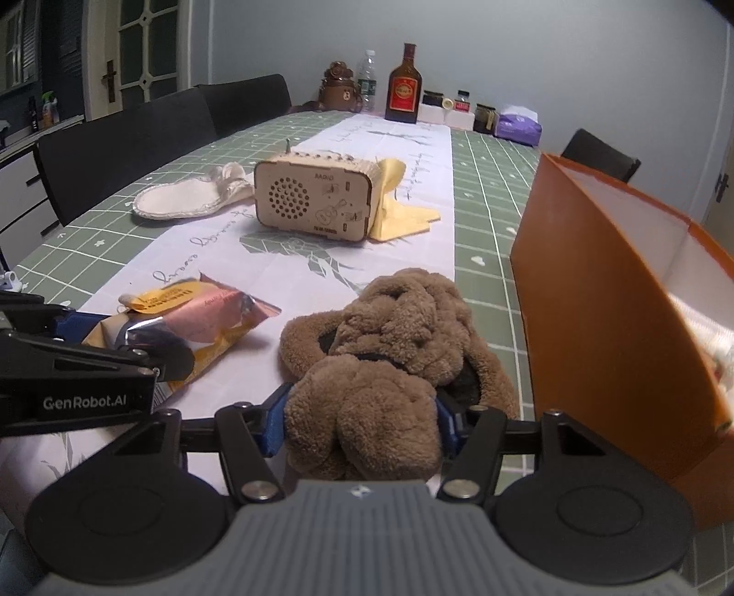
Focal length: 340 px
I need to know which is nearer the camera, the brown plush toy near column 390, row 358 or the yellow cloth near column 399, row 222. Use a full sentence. The nearer to the camera, of the brown plush toy near column 390, row 358 and the yellow cloth near column 399, row 222, is the brown plush toy.
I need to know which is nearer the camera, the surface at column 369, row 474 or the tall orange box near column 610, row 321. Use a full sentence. The nearer to the camera, of the surface at column 369, row 474 and the tall orange box near column 610, row 321, is the surface at column 369, row 474.
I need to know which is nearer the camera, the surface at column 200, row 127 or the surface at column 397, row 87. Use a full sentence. The nearer to the camera, of the surface at column 200, row 127 and the surface at column 397, row 87, is the surface at column 200, row 127.
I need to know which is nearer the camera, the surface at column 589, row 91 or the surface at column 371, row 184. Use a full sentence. The nearer to the camera, of the surface at column 589, row 91 and the surface at column 371, row 184, is the surface at column 371, row 184.
